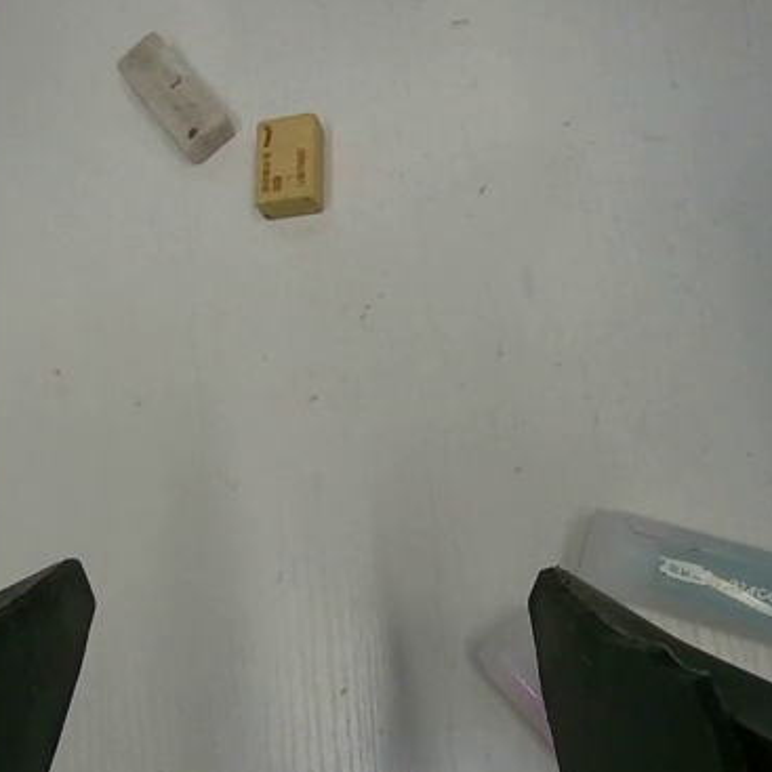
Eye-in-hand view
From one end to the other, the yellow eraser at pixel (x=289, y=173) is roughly 0.035 meters.
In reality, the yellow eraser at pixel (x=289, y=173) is 0.023 meters wide.
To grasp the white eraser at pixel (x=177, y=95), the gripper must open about 0.022 meters.
